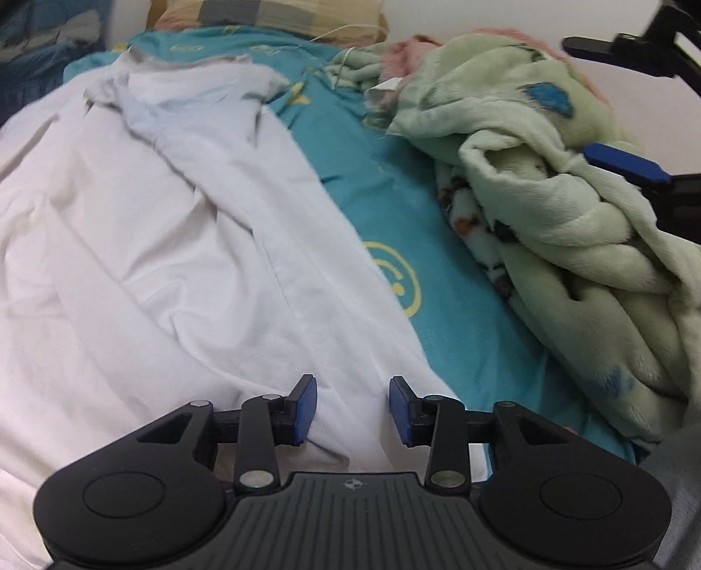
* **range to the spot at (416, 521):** 48 mm.
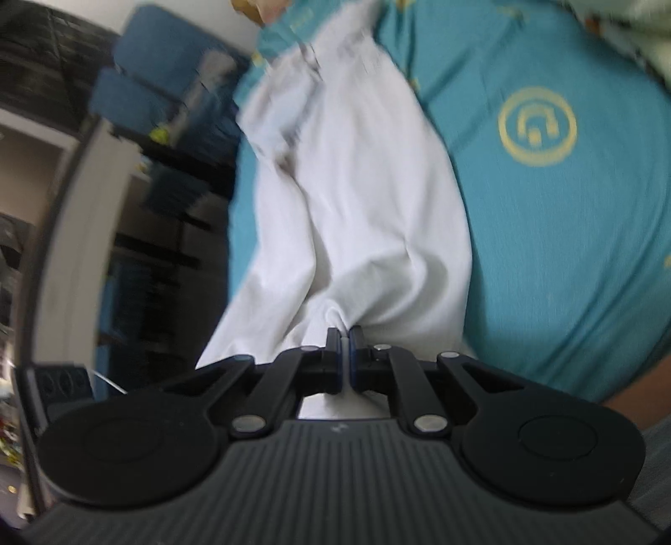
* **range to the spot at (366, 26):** 356 mm.
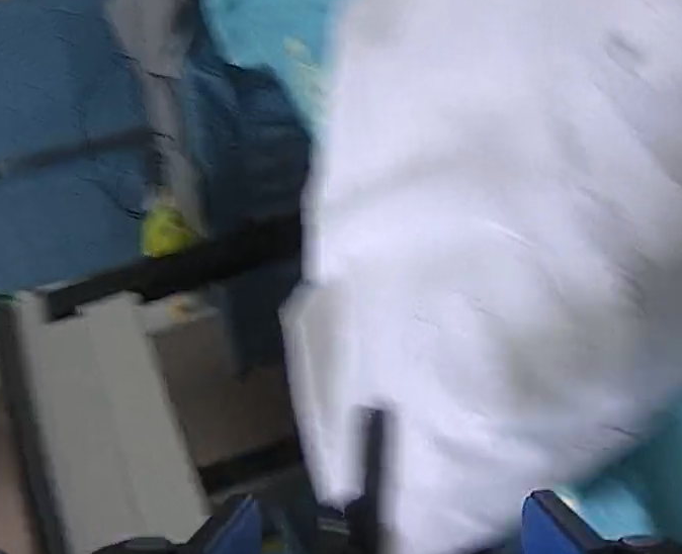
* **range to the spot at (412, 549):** 218 mm.
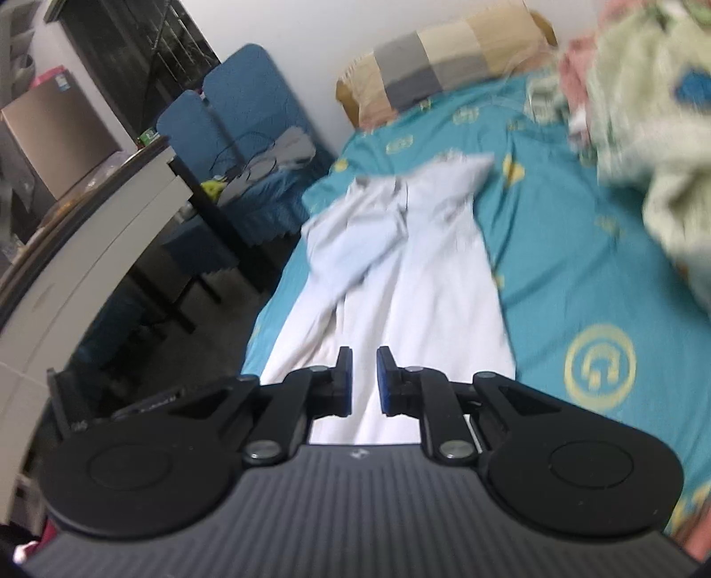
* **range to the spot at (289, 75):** 1200 mm.
